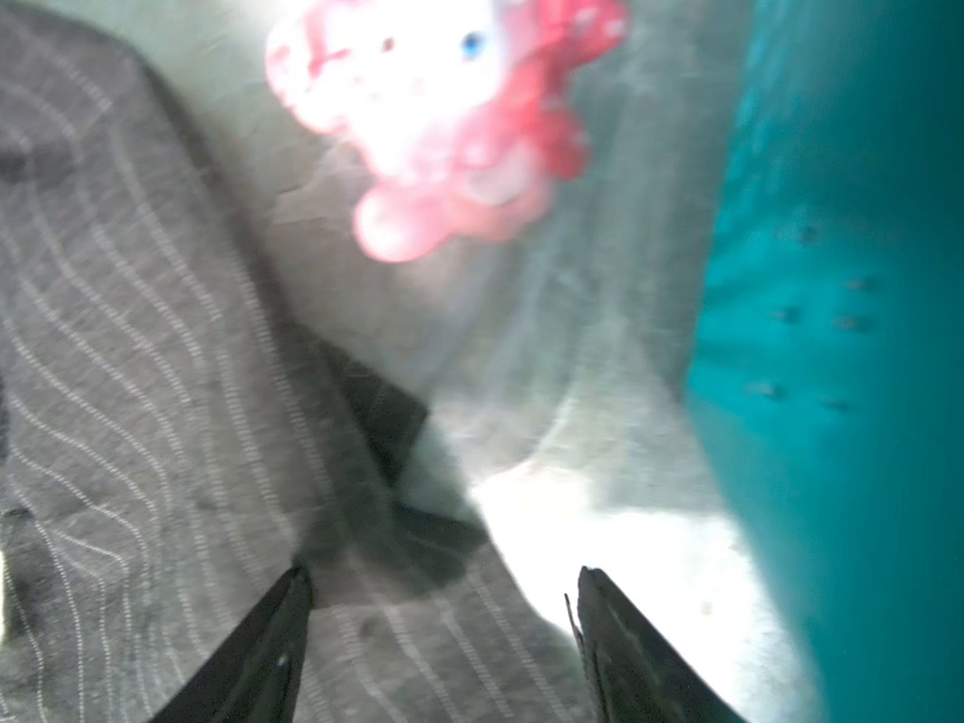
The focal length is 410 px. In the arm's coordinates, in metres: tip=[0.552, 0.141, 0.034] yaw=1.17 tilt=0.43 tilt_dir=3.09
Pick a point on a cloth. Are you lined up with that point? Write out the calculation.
Cloth: pixel (120, 503)
Spot straight below the gripper: (446, 534)
Offset right in the image ≈ -0.095 m
Offset up in the image ≈ 0.010 m
Image right, in the arm's axes = (cos(yaw), sin(yaw)) = (cos(1.17), sin(1.17)) = (0.390, 0.921)
Image up, in the arm's axes = (-sin(yaw), cos(yaw)) = (-0.921, 0.390)
Move = offset right * image right + offset up * image up = -0.095 * (0.390, 0.921) + 0.010 * (-0.921, 0.390) = (-0.046, -0.084) m
Target = tip + move = (0.552, 0.141) + (-0.046, -0.084) = (0.506, 0.057) m
Length of the move = sqrt((-0.046)^2 + (-0.084)^2) = 0.096 m
Lined up (within 0.02 m)? 0.096 >= 0.02, so no
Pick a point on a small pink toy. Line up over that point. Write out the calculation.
Small pink toy: pixel (437, 81)
Spot straight below the gripper: (446, 534)
Offset right in the image ≈ 0.004 m
Offset up in the image ≈ 0.097 m
Image right, in the arm's axes = (cos(yaw), sin(yaw)) = (cos(1.17), sin(1.17)) = (0.390, 0.921)
Image up, in the arm's axes = (-sin(yaw), cos(yaw)) = (-0.921, 0.390)
Move = offset right * image right + offset up * image up = 0.004 * (0.390, 0.921) + 0.097 * (-0.921, 0.390) = (-0.088, 0.042) m
Target = tip + move = (0.552, 0.141) + (-0.088, 0.042) = (0.464, 0.183) m
Length of the move = sqrt((-0.088)^2 + 0.042^2) = 0.098 m
Lined up before moving (within 0.02 m)? 0.098 >= 0.02, so no
